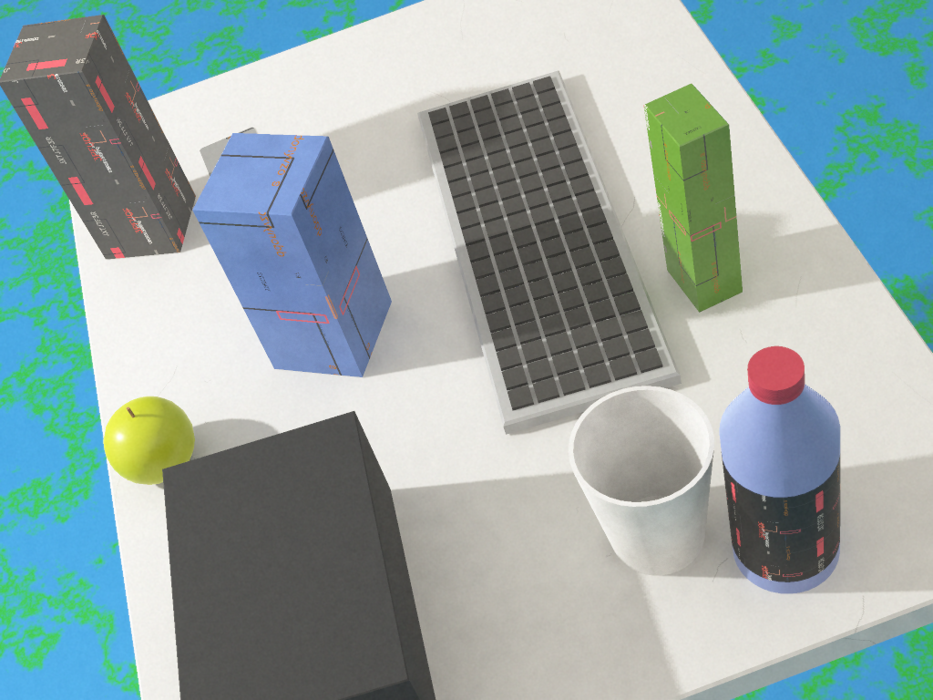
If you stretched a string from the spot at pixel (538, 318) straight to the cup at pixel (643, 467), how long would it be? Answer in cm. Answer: 17.2
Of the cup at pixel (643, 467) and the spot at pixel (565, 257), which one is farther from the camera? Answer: spot at pixel (565, 257)
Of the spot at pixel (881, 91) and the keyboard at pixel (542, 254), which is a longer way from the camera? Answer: spot at pixel (881, 91)
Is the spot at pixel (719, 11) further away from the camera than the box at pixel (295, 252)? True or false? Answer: true
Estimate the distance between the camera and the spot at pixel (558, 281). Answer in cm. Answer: 103.3
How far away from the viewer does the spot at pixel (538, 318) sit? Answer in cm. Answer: 101.8
